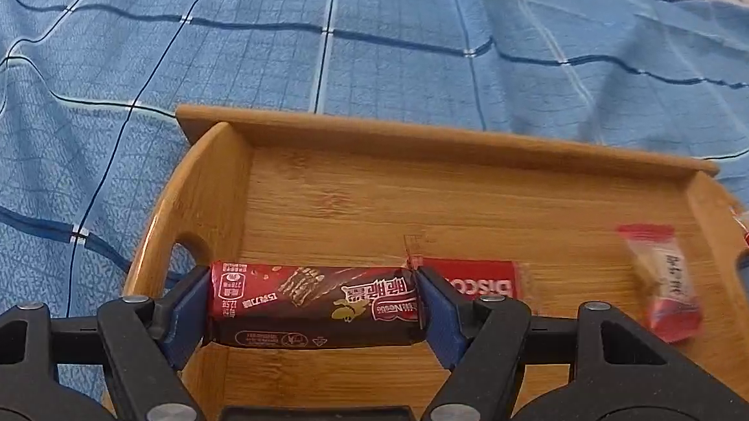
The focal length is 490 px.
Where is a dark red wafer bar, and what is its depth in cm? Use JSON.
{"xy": [312, 291], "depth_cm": 13.0}
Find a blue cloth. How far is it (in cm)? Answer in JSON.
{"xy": [59, 74], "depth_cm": 29.1}
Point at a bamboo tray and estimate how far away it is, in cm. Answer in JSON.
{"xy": [442, 138], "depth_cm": 25.3}
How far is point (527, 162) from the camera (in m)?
0.260
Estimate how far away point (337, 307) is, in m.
0.127
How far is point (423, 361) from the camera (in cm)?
18.2
